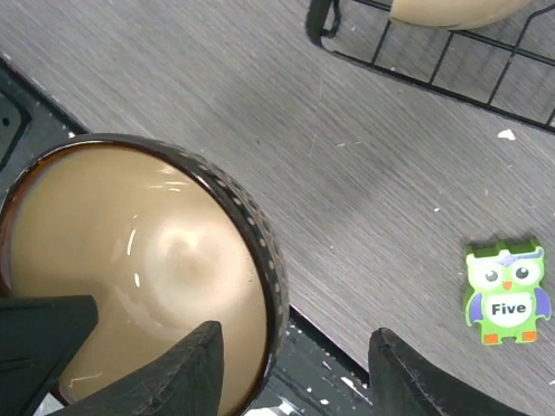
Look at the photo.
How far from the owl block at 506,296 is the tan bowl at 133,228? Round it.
approximately 24 cm
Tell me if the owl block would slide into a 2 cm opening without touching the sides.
no
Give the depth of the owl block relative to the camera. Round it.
approximately 32 cm
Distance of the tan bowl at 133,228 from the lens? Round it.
approximately 20 cm
